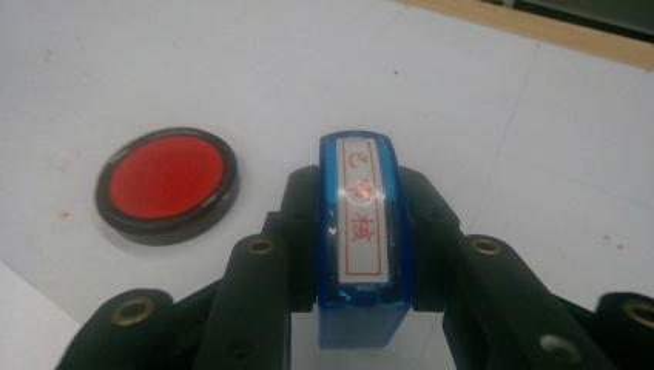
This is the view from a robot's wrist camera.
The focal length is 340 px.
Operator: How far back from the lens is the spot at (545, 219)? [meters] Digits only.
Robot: 0.171
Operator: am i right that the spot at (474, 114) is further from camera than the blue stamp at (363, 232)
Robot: Yes.
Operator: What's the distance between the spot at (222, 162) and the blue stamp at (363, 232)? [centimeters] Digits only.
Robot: 11.3
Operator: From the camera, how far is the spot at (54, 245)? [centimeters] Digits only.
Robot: 15.7
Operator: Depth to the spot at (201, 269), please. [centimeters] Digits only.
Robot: 15.1
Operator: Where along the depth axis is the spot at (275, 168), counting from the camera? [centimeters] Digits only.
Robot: 18.9
